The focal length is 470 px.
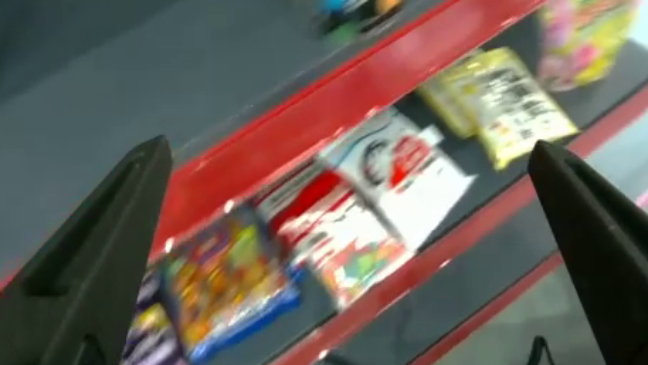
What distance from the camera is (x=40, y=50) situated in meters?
0.360

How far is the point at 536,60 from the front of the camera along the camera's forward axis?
28.97 inches

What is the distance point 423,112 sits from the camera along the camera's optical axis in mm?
740

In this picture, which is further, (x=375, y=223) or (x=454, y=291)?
(x=454, y=291)

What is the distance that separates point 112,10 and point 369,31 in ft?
0.721

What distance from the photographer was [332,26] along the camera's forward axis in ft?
0.900

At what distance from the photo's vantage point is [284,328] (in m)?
0.615

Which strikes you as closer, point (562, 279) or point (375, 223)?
point (375, 223)

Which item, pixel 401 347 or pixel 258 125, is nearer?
pixel 258 125

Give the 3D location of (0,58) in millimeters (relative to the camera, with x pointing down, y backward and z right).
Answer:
(-99, -367, -261)

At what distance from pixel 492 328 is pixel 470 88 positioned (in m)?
0.572

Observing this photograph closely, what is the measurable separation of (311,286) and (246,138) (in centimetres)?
40.2

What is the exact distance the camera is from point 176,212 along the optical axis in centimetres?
27.0

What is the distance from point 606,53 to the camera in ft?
2.235

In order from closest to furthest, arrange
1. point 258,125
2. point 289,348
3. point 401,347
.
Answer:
point 258,125 → point 289,348 → point 401,347

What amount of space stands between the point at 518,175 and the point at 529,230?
40.1 centimetres

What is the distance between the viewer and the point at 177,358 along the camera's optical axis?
613 millimetres

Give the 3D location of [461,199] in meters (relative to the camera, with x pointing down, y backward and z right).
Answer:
(0.025, -0.657, 0.194)

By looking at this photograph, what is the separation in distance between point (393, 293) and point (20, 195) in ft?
1.579

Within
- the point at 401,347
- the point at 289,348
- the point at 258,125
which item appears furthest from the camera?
the point at 401,347

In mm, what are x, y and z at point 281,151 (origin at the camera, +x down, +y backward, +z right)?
(-18, -280, -26)

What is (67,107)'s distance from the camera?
1.037 ft

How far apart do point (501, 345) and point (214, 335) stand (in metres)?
0.675
